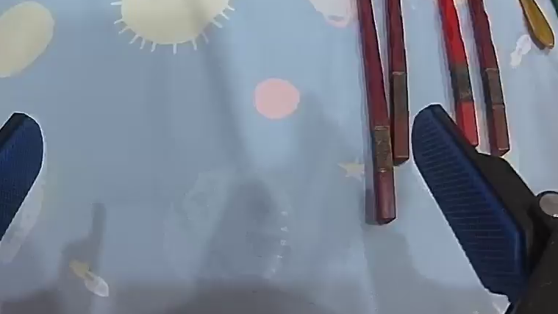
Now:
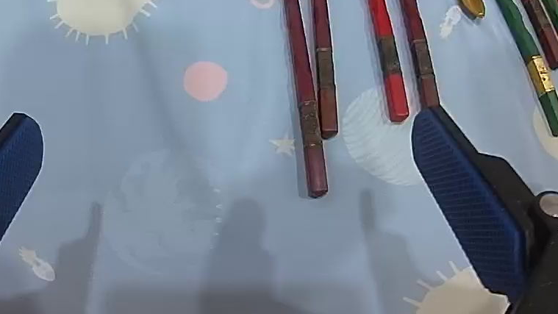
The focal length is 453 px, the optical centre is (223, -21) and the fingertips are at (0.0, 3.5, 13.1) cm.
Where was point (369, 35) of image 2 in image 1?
[443, 61]
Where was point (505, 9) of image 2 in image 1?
out of view
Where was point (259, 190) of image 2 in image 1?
[326, 214]
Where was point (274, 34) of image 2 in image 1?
[348, 54]
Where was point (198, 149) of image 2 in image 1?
[267, 169]
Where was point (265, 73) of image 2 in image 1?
[337, 95]
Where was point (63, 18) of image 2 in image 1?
[128, 23]
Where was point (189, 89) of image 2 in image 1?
[260, 106]
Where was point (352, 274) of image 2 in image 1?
[411, 301]
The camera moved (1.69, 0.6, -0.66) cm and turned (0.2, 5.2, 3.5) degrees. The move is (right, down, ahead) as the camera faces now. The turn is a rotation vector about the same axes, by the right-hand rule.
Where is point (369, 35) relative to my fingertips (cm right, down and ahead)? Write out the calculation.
Match in image 1: (443, 61)
Lens distortion: too large to triangulate
Depth by eye ≈ 20.1 cm
Right of the camera ≈ 6.8 cm
Down from the camera ≈ 2.6 cm
Offset = (right, down, depth) − fingertips = (6.8, 2.6, 20.1) − (0.0, 3.5, 13.1) = (6.8, -0.9, 7.0) cm
Between the fingers? no
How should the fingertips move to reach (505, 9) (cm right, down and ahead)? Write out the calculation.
Match in image 1: out of view, so can't triangulate
Depth by eye ≈ 19.5 cm
Right of the camera ≈ 14.1 cm
Down from the camera ≈ 1.5 cm
Offset = (right, down, depth) − fingertips = (14.1, 1.5, 19.5) − (0.0, 3.5, 13.1) = (14.1, -2.0, 6.4) cm
Between the fingers? no
